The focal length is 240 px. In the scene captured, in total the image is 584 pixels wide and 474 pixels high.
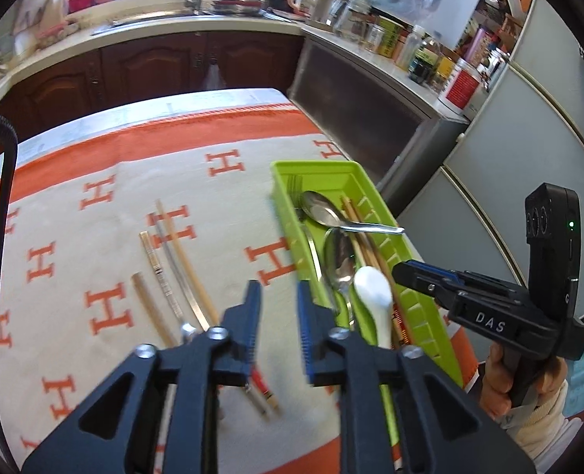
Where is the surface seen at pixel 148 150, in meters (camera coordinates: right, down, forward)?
(-0.201, -0.120, 0.278)

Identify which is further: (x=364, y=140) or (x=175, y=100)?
(x=364, y=140)

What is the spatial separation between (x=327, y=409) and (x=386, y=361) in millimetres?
154

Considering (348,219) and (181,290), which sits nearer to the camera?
(181,290)

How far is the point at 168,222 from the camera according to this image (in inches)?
9.14

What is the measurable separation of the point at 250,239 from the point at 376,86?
1.986 ft

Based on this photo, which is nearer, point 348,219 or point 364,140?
point 348,219

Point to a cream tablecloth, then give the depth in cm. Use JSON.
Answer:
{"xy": [216, 196], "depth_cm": 26.7}

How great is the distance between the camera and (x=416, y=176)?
24.24 inches

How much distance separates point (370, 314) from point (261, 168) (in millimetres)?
226

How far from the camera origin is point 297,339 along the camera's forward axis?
0.206 metres

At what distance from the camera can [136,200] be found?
0.234m

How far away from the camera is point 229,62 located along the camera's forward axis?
0.686 meters

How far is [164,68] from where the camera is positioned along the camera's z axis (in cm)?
57.2

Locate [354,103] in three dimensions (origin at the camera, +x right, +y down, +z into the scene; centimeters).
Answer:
(20.3, -41.5, 65.5)

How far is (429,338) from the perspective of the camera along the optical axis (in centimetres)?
20.6

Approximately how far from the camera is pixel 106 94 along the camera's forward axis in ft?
1.672

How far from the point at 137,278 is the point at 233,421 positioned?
15.5cm
